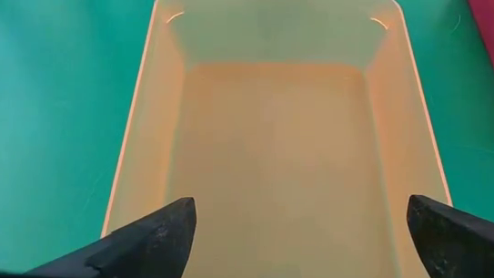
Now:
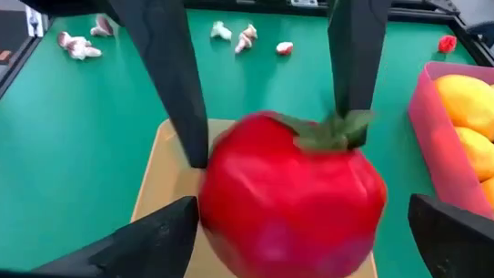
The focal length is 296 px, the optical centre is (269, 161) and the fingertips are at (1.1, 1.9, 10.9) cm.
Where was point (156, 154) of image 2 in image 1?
[153, 42]
